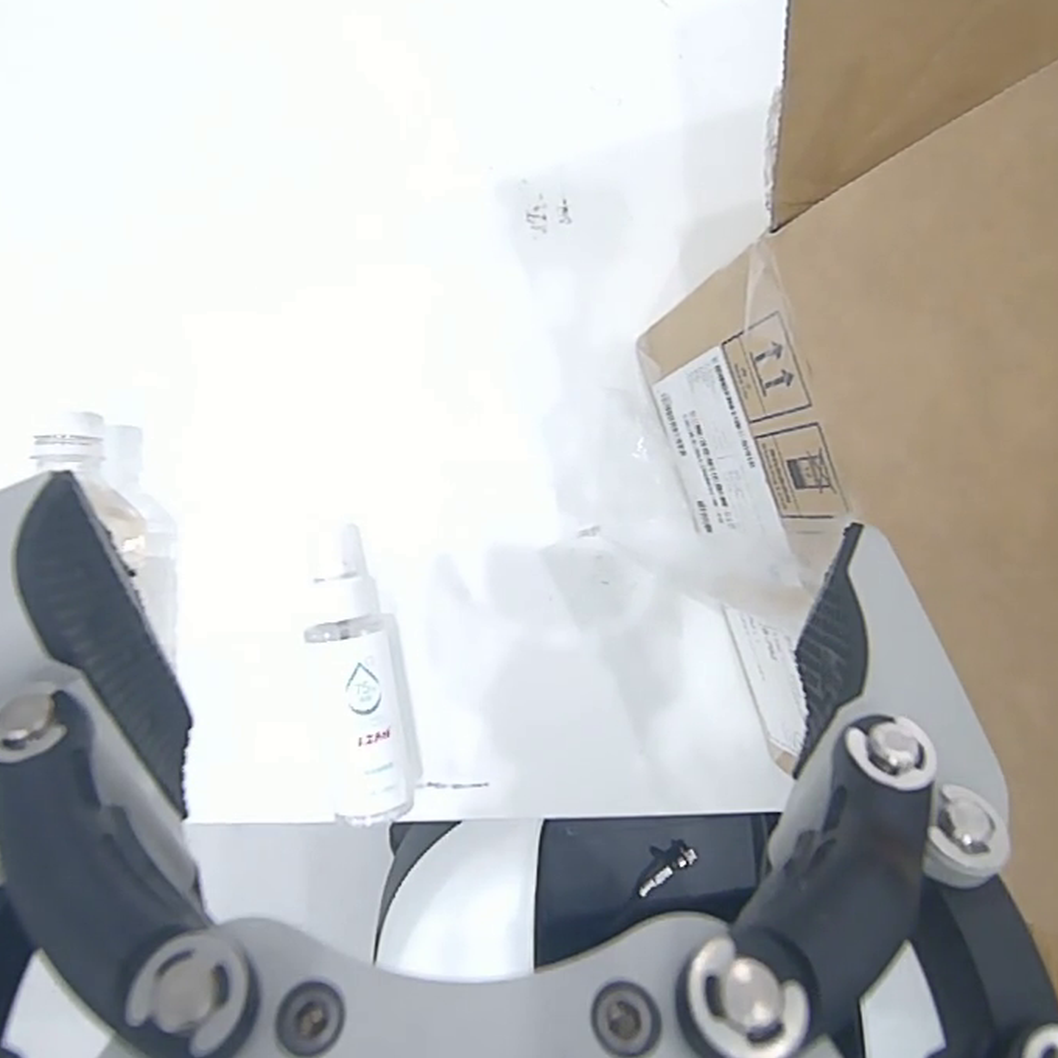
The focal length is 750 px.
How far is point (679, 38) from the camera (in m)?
0.40
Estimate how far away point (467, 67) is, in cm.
38.7
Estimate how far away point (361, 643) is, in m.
0.34
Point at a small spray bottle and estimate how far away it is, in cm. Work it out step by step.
Pixel: (357, 679)
Edges: (328, 529), (381, 821)
Apparent span = √((381 - 328)² + (821 - 529)²) = 297 px
True span ≈ 13.7 cm
Distance from the camera = focal length × true span / apparent span = 750 × 13.7 / 297 = 34.6 cm
